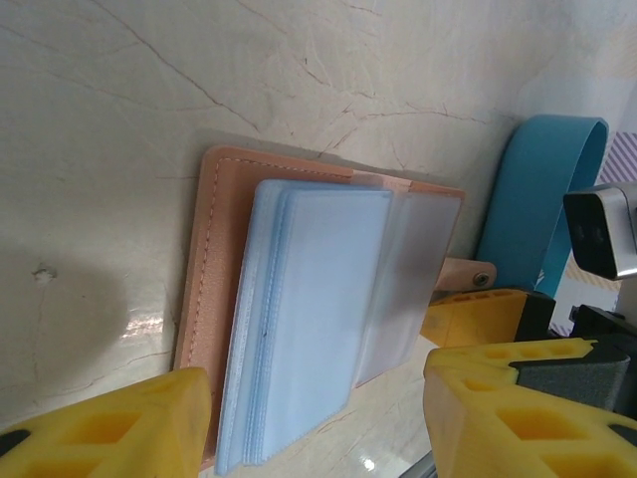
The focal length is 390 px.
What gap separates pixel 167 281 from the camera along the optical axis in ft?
0.339

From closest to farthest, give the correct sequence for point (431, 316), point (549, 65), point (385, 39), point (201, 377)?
1. point (201, 377)
2. point (385, 39)
3. point (431, 316)
4. point (549, 65)

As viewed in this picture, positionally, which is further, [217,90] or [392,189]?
[392,189]

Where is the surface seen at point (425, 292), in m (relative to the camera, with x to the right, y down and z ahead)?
(0.061, 0.028, 0.211)

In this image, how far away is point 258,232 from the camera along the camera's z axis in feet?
0.352

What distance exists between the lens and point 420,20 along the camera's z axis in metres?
0.150

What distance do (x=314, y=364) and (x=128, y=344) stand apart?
2.56 inches

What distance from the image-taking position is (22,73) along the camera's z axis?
0.069m

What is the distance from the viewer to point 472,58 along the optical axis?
18.9 centimetres

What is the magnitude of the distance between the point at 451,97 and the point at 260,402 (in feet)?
0.520

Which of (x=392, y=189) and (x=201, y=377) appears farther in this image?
(x=392, y=189)

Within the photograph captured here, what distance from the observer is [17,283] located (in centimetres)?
7.8

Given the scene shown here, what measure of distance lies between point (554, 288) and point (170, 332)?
1.066 ft

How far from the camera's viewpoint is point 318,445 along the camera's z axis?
193 mm

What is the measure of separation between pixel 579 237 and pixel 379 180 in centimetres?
12.1

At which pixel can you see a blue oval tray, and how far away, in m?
(537, 193), 0.238 m

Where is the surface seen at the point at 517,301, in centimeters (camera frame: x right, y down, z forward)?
(11.7, 3.5, 22.3)

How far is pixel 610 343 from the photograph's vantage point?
0.152 m
